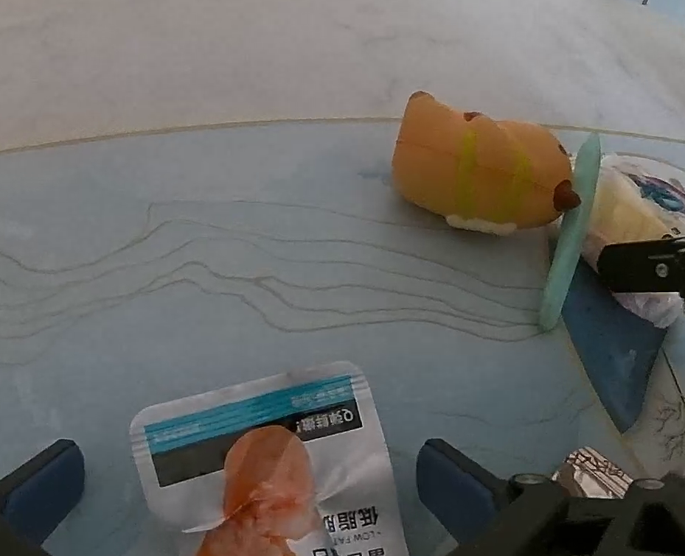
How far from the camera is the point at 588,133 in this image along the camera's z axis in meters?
0.312

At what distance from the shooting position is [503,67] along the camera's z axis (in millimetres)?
341

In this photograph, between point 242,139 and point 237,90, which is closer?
point 242,139

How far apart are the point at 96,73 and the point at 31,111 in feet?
0.147

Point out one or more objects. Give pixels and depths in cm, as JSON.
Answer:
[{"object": "white snack pouch", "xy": [264, 488], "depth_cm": 13.5}]

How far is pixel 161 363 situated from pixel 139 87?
6.46 inches

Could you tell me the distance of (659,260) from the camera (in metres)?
0.171

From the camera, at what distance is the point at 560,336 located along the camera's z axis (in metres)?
0.208

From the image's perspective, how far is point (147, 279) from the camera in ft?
0.623

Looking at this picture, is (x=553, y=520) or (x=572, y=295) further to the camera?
(x=572, y=295)

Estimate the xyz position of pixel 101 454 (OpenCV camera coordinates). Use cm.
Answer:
(-7.1, 5.3, 14.8)

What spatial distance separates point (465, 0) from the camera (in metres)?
0.408

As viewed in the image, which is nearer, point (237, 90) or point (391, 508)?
point (391, 508)

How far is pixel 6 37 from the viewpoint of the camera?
286 mm

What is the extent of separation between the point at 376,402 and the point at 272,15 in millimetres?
269

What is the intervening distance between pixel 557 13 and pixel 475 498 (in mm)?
474

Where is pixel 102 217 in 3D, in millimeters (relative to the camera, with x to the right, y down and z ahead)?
(-94, -25, 205)

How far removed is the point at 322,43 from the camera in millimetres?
317
